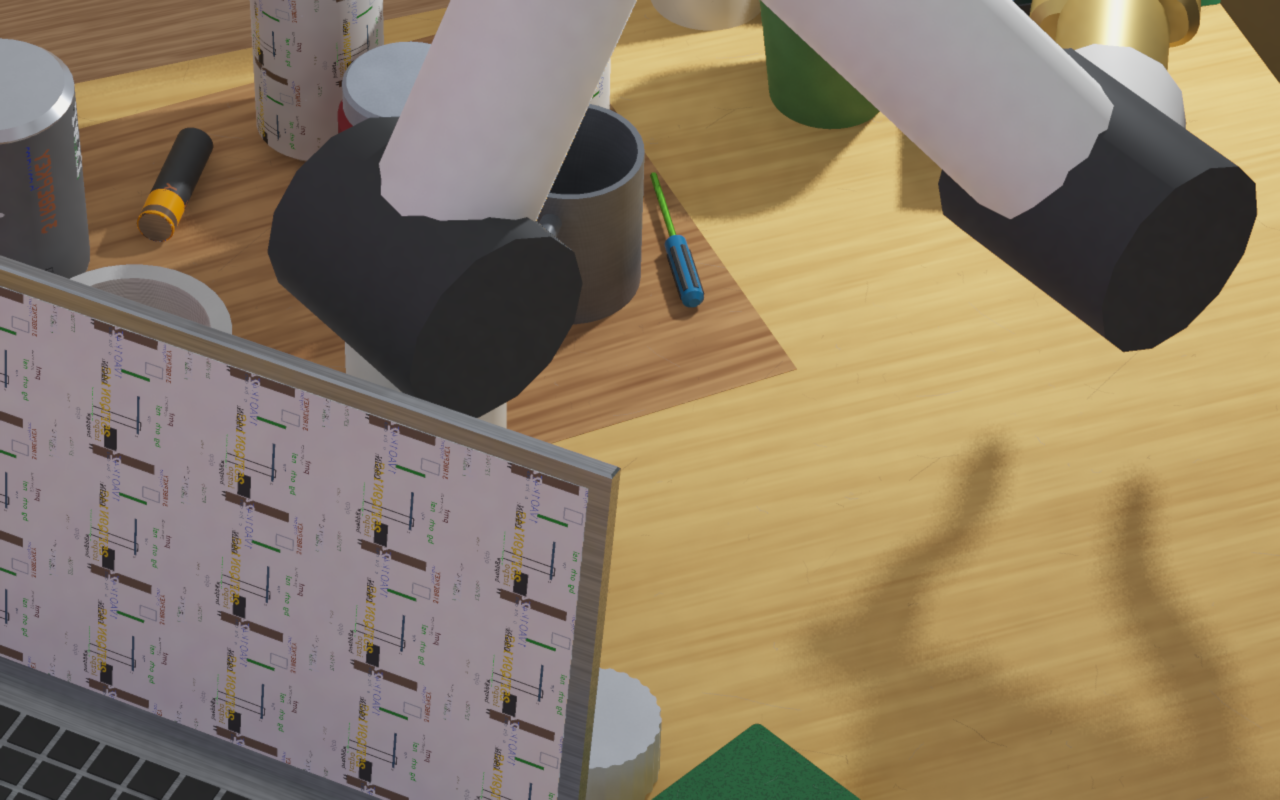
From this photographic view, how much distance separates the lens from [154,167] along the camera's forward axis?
6.467 ft

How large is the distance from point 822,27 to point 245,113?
0.500 m

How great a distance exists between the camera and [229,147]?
1.983 meters

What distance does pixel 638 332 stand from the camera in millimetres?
1894

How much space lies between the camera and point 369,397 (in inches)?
61.03

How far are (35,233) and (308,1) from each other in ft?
0.553

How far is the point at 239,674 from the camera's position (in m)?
1.655

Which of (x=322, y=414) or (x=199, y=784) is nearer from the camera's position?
(x=322, y=414)

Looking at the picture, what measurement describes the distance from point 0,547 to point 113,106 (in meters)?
0.387

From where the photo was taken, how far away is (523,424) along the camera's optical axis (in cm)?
184.7

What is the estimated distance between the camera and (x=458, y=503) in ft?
5.111

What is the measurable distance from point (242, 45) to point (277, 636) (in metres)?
1.639

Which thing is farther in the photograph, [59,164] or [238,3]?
[238,3]

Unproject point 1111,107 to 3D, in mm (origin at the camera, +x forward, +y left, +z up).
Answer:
(1615, -187, 116)

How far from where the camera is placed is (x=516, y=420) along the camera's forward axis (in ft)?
6.067

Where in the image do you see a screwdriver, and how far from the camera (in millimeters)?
[679, 256], 1916 millimeters

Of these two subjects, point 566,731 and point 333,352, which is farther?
point 333,352

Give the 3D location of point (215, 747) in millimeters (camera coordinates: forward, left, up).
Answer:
(1683, 176, -144)
